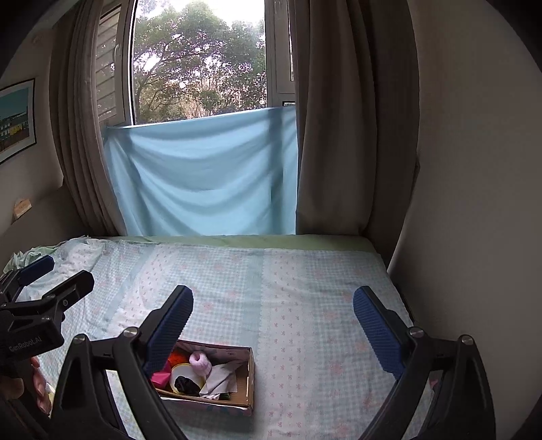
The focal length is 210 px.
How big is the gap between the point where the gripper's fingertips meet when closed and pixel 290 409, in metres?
0.52

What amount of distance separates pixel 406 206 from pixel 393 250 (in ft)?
0.88

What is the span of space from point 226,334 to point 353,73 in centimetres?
106.4

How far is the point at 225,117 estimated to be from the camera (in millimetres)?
962

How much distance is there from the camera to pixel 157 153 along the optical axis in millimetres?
1049

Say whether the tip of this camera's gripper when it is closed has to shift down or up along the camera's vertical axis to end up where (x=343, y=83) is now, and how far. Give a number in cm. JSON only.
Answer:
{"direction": "up", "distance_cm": 62.0}

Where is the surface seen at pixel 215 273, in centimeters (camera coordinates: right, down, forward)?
(-23.6, 17.7, 85.5)

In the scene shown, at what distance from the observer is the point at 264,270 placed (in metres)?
0.86

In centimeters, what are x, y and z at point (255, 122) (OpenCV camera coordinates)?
(-8.0, -56.9, 97.4)

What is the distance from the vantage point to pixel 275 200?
1.22 meters

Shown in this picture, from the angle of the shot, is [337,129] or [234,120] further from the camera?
[234,120]

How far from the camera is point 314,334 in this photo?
606 mm

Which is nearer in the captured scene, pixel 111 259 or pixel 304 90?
pixel 304 90

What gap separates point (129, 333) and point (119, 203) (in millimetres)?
1475

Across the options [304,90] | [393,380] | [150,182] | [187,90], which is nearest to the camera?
[393,380]

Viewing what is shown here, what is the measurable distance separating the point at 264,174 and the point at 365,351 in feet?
3.21

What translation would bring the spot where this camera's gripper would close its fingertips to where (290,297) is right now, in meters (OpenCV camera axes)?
(0.071, 0.206, 0.608)

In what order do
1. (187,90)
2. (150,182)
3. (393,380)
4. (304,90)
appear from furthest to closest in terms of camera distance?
(150,182) > (187,90) > (304,90) > (393,380)

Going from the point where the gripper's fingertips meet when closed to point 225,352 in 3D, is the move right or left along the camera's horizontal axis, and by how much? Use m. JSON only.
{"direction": "left", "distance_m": 0.127}

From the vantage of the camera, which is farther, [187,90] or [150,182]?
[150,182]

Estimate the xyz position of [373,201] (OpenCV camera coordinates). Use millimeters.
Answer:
(501, -150, 926)

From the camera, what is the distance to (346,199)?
36.13 inches

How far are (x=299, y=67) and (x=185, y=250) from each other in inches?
38.98

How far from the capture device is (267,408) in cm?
40.8

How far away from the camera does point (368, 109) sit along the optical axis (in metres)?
0.69

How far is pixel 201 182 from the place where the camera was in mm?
1152

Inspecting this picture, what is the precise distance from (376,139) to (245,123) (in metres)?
0.66
